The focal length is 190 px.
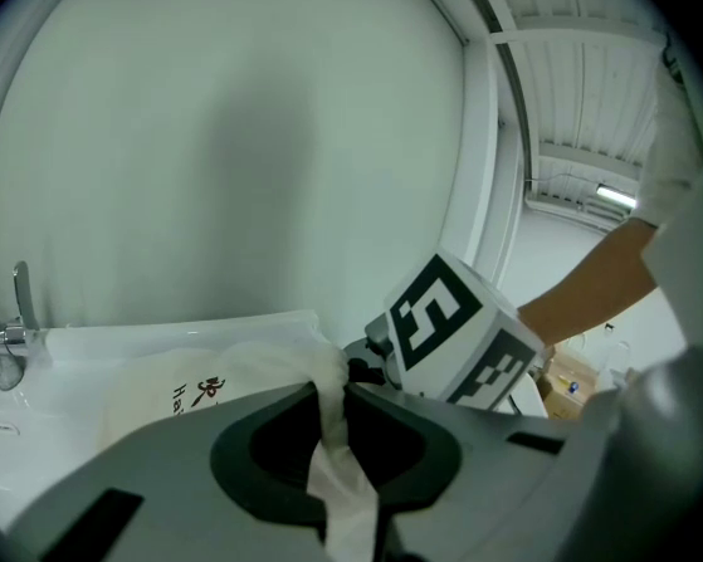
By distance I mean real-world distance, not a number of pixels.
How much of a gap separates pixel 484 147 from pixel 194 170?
4.063ft

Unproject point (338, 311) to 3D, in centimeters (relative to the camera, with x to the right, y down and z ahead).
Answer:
(-4.2, 10.2, 63.4)

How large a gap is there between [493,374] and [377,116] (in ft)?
2.250

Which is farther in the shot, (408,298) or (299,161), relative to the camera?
(299,161)

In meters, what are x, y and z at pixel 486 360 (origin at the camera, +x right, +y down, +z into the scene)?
(0.059, 0.033, 0.070)

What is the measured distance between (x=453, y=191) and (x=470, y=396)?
1.119m

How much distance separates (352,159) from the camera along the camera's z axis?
0.479 metres

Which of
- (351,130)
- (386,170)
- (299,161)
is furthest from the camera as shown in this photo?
(386,170)

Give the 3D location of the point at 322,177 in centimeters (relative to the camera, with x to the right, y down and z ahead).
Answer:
(-6.8, -25.9, 44.0)

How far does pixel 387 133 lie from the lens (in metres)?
0.531

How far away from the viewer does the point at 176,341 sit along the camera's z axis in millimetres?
201

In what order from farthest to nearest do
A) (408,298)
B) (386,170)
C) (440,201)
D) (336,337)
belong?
1. (440,201)
2. (336,337)
3. (386,170)
4. (408,298)

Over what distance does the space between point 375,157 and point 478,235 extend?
791mm

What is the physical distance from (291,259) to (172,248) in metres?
0.262

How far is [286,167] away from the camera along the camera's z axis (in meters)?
0.373

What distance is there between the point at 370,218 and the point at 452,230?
589mm

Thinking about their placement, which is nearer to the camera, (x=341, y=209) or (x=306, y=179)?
(x=306, y=179)

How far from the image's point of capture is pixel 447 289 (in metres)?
0.095

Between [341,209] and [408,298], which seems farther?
[341,209]

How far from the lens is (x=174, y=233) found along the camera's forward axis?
264 mm

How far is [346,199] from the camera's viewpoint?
509 mm

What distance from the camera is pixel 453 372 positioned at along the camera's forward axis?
0.073 metres

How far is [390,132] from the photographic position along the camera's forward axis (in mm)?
535
